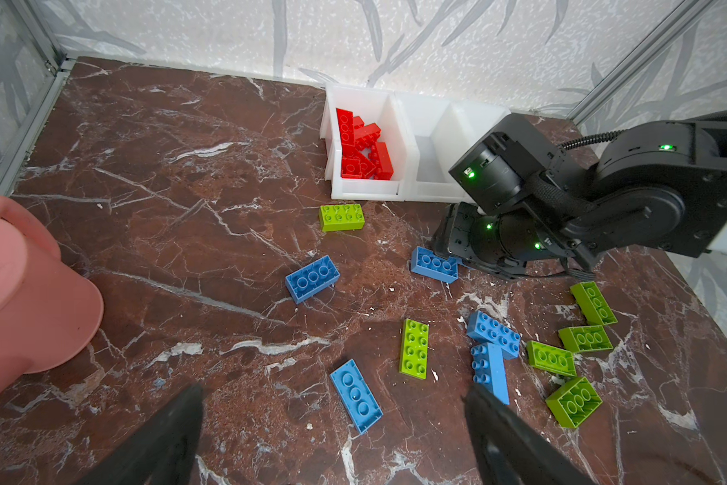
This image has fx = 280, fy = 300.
- Should I advise someone starting from the green brick at (x=576, y=401) to search to the left in the image for the blue brick at (x=355, y=394)?
- Yes.
- Someone behind the camera has a finger on the green brick at (x=576, y=401). Should I tell them to slide it left or right to reach the blue brick at (x=355, y=394)?
- Left.
- Quick one, camera's view: which side of the blue lego at (x=486, y=331) is closer to the gripper, left or right?
- Left.
